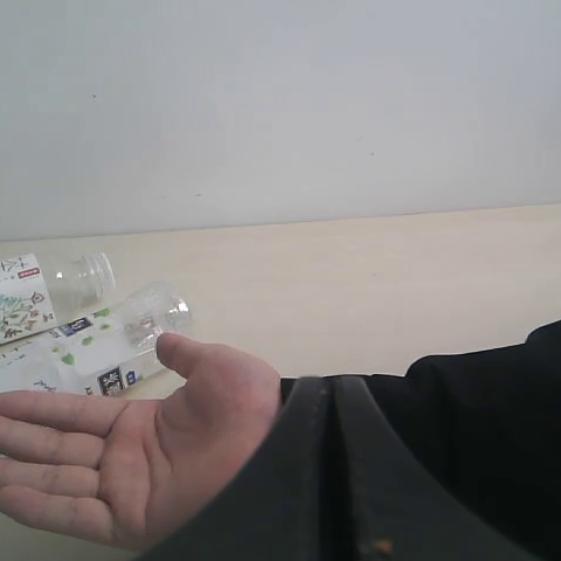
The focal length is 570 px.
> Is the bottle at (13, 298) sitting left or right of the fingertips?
left
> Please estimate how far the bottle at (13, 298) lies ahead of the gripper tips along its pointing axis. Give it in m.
around 0.320 metres
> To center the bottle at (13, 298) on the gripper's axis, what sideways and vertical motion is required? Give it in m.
left by 0.243 metres, down by 0.117 metres
